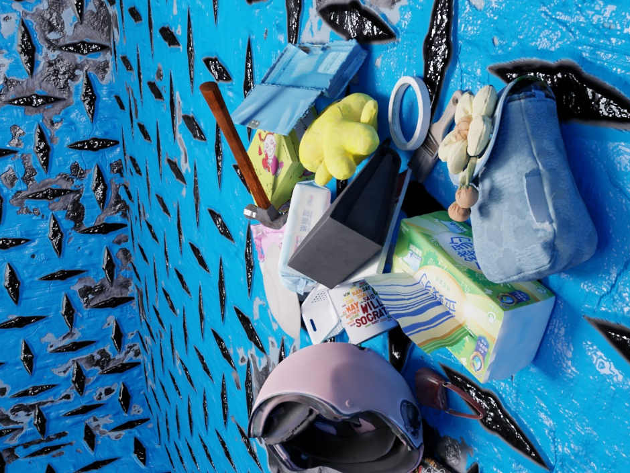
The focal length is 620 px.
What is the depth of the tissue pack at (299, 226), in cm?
99.4
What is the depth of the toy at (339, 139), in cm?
83.6
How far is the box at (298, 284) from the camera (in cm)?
122.0
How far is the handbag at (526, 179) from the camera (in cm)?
59.4
